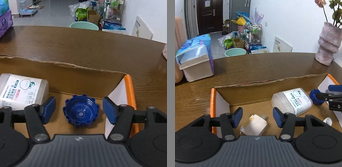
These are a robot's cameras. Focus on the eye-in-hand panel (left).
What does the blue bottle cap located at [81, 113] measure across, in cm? Somewhere near 5.3 centimeters.
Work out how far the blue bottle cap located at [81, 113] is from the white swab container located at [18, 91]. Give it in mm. About 100 millimeters.
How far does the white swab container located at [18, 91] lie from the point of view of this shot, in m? 0.169 meters, roughly.
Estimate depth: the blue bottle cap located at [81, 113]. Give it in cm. 19.3 centimeters or so.
